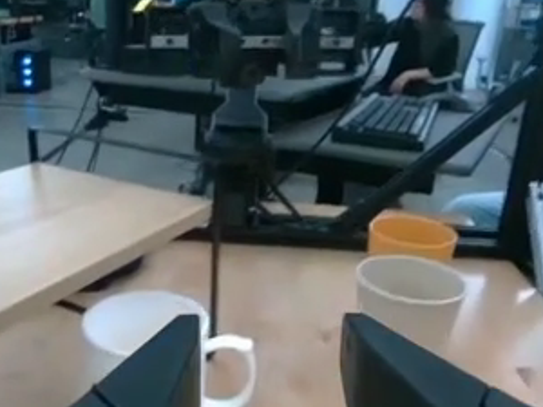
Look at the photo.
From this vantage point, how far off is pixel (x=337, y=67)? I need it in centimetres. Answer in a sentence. Relative to the camera, pixel (x=337, y=67) sits at a depth of 53.3 centimeters.
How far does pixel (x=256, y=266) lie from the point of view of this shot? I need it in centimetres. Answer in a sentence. From the lens, pixel (x=256, y=266) is about 72.0 centimeters away.
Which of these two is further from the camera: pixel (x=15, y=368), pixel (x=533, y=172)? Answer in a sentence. In this photo, of pixel (x=15, y=368) and pixel (x=533, y=172), the more distant one is pixel (x=533, y=172).
